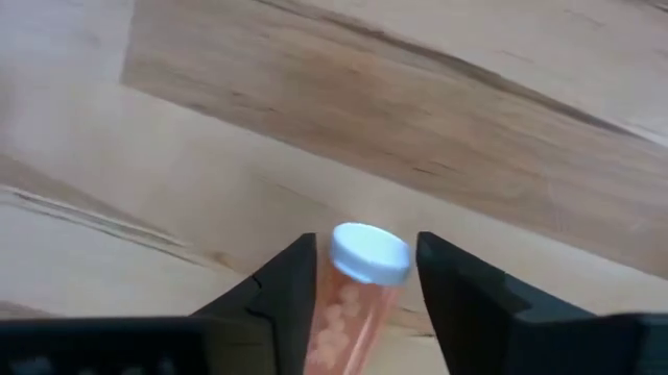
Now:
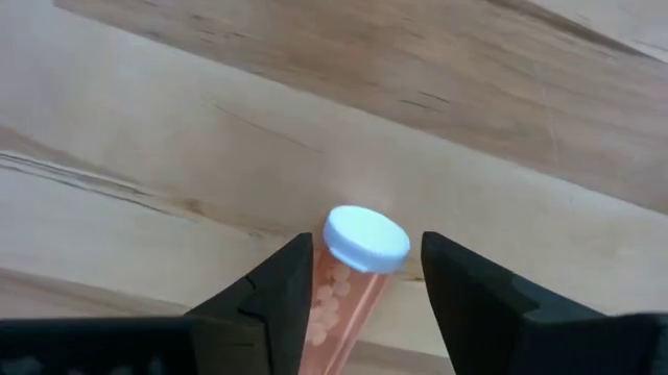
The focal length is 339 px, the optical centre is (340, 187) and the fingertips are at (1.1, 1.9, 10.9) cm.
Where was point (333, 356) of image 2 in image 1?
out of view
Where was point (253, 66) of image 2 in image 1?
[280, 134]
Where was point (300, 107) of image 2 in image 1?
[320, 171]
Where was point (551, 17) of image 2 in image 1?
[550, 102]
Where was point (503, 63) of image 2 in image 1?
[506, 138]
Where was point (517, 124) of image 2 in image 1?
[518, 192]
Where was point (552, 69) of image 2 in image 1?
[552, 145]
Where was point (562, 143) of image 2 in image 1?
[562, 209]
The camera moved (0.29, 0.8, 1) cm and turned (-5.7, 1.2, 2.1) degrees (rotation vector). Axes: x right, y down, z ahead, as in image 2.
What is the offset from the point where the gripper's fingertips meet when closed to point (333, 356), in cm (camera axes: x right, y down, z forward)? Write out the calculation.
Match in image 1: out of view, so can't triangulate
Estimated depth ≈ 13.1 cm
Right of the camera = (x − centre x) × depth ÷ focal length = (333 − 340) × 13.1 ÷ 339 = -0.3 cm
Down from the camera = (y − centre y) × depth ÷ focal length = (356 − 187) × 13.1 ÷ 339 = 6.5 cm
From the fingertips = (right, down, depth) − fingertips = (-0.3, 6.5, 13.1) − (1.1, 1.9, 10.9) = (-1.4, 4.6, 2.2) cm
Between the fingers? no
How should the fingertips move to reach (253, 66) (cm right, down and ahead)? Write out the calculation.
Match in image 1: (280, 134)
Lens distortion: small
Corrected for the turn = (280, 134) rotated by (5.7, -1.2, -2.1) degrees = (269, 101)
Disparity in y = 101 − 66 = 35 px
Pixels from centre = 101 − 187 = -86 px
Depth = (focal length × move down − pixels from centre × move ahead) ÷ disparity = (339 × 0.8 − (-86) × 1) ÷ 35 = (271.2 − (-86)) ÷ 35 = 357.2 ÷ 35 = 10.2 cm
Right of the camera = (x − centre x) × depth ÷ focal length = (253 − 340) × 10.2 ÷ 339 = -2.6 cm
Down from the camera = (y − centre y) × depth ÷ focal length = (66 − 187) × 10.2 ÷ 339 = -3.6 cm
From the fingertips = (right, down, depth) − fingertips = (-2.6, -3.6, 10.2) − (1.1, 1.9, 10.9) = (-3.7, -5.5, -0.7) cm
Between the fingers? no
